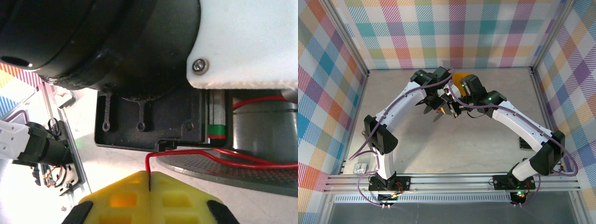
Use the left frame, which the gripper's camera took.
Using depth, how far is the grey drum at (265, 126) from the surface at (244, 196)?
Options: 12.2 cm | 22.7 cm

12.2 cm

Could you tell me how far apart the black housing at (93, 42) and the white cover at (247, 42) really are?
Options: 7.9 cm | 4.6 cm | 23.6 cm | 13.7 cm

4.6 cm

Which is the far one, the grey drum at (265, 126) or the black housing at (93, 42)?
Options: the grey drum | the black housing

the grey drum

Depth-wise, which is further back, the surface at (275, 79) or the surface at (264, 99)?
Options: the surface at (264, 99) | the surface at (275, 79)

the surface at (264, 99)

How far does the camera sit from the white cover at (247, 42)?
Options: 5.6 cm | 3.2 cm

5.6 cm

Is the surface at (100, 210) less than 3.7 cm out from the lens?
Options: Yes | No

No

